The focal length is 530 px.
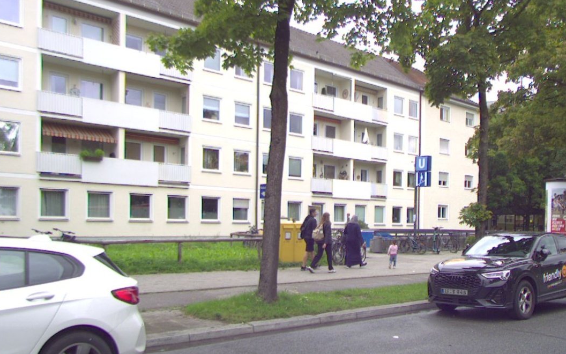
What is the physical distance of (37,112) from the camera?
88.3 feet

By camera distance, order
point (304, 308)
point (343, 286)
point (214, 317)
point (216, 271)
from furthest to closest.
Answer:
point (216, 271) → point (343, 286) → point (304, 308) → point (214, 317)

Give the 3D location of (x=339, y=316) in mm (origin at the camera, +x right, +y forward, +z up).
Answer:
(983, 9005, -2312)

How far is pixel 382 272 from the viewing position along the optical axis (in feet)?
49.1

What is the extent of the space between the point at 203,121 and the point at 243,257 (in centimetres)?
1771

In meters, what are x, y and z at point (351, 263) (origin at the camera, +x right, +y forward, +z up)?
(2.17, 16.52, -2.61)

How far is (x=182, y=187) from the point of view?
31366mm

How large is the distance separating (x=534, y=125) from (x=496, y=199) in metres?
41.0

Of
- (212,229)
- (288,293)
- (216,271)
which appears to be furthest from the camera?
(212,229)

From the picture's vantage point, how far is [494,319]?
8.83 metres

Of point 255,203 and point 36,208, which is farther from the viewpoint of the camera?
point 255,203

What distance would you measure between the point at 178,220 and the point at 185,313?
22817 mm

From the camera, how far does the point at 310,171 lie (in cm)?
3749

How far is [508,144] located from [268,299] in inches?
498

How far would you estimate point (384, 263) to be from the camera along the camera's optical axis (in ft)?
59.4

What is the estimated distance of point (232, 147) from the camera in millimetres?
33726

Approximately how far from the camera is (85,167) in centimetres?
2797

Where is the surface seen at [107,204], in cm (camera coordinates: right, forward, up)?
(-930, 2904, -146)

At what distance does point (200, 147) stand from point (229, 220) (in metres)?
4.60

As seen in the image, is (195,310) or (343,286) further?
(343,286)

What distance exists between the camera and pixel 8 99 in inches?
1030

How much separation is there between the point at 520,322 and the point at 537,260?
58.6 inches
